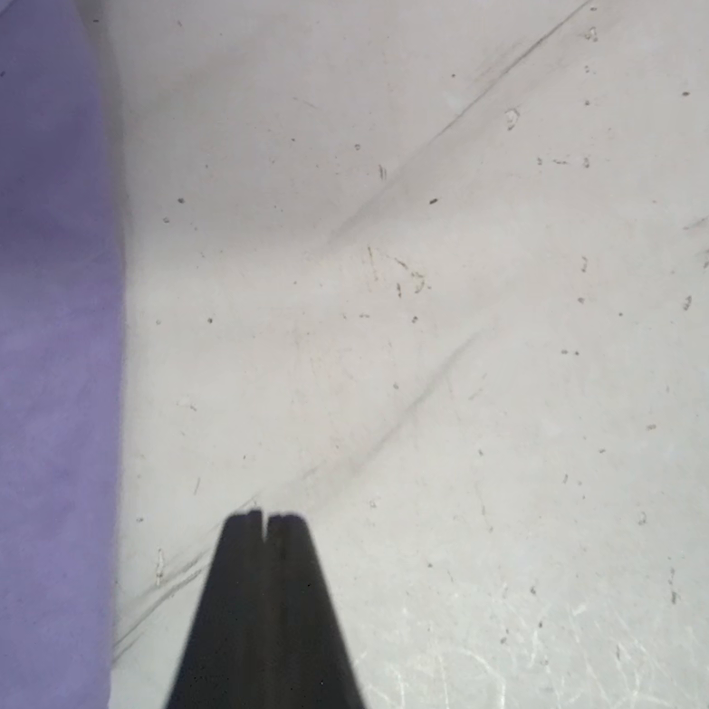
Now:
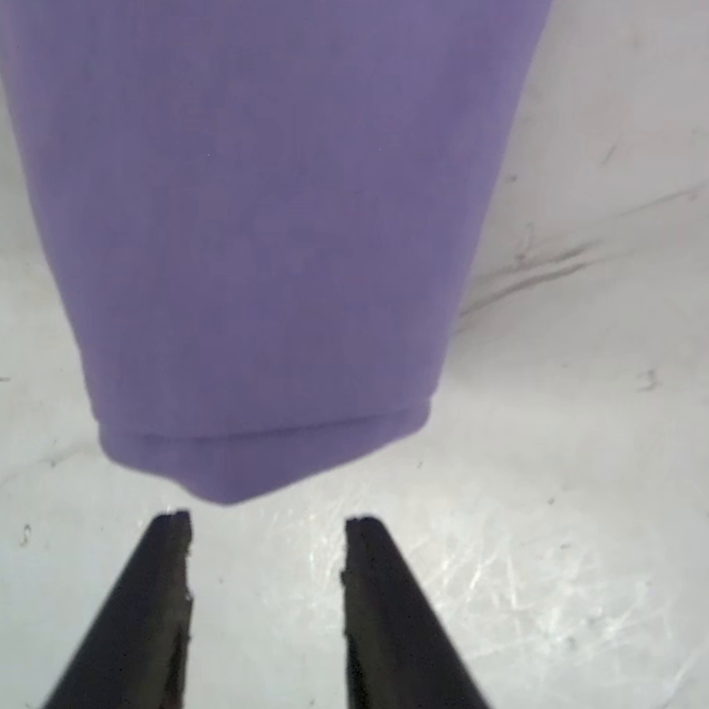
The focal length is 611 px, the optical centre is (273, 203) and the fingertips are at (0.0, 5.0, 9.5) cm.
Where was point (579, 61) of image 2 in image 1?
[161, 426]
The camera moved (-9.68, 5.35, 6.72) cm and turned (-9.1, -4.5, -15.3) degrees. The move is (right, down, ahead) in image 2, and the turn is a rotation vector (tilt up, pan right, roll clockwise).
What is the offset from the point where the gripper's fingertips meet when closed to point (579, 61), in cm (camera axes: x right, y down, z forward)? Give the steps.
In image 1: (161, 426)
Lens distortion: small
Without the rotation = (161, 426) rotated by (9.1, 4.5, 15.3) degrees = (174, 291)
Parallax in x = 174 - 579 = -405 px
Pixels from centre = 174 - 273 = -99 px
Depth = (focal length * move right - pixels from centre * move ahead) / parallax = (611 * (-9.68) - (-99) * 6.72) / (-405) = (-5914.48 - (-665.28)) / (-405) = -5249.2 / (-405) = 13.0 cm
Right of the camera ~ 6.6 cm
Down from the camera ~ -2.8 cm
Offset = (right, down, depth) - fingertips = (6.6, -2.8, 13.0) - (0.0, 5.0, 9.5) = (6.6, -7.8, 3.5) cm
Between the fingers? no
